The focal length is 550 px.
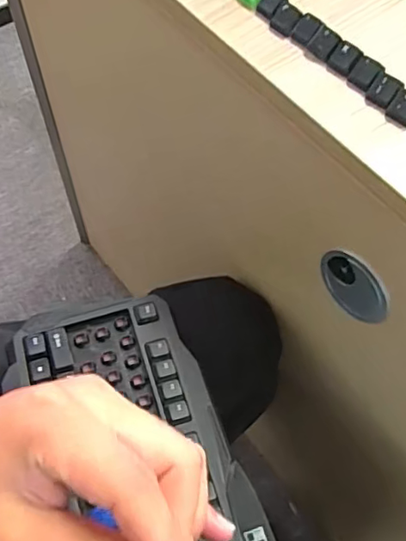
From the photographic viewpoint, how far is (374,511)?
0.728 m

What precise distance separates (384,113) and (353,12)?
0.097 m

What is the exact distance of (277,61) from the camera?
1.241 feet

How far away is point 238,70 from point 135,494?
0.299 meters

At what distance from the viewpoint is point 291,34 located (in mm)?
388

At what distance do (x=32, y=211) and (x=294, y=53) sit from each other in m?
0.960

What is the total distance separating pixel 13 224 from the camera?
3.990 feet

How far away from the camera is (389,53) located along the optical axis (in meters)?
0.381

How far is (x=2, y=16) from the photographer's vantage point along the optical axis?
148.3 cm

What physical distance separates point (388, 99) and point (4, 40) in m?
1.402

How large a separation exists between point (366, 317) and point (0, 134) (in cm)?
114.4

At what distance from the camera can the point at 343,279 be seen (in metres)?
0.438

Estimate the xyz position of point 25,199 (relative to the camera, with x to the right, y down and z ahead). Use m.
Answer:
(-0.400, -0.156, 1.247)

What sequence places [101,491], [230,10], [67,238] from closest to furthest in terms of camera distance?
[101,491] → [230,10] → [67,238]

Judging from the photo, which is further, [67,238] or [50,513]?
[67,238]

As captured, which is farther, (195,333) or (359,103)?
(195,333)

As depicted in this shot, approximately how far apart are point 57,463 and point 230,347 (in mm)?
435

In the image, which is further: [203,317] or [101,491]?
[203,317]

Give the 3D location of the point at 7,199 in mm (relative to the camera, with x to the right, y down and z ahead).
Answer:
(-442, -157, 1250)

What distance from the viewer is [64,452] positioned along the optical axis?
182mm

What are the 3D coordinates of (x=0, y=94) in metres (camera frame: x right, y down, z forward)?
(-0.509, -0.439, 1.406)

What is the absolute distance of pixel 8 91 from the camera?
4.578ft

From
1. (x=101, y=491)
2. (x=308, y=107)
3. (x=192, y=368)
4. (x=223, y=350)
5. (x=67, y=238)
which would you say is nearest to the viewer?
(x=101, y=491)
